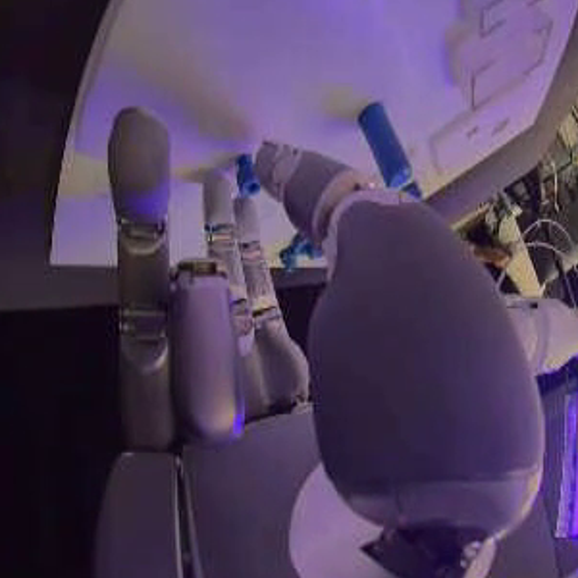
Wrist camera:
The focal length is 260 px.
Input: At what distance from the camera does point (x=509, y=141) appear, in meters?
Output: 0.258
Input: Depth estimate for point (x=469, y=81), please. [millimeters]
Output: 116
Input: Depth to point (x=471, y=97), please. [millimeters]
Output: 126
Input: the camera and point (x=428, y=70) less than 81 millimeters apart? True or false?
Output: false
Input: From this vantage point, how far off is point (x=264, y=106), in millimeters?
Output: 115
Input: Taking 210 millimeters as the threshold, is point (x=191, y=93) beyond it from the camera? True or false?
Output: false
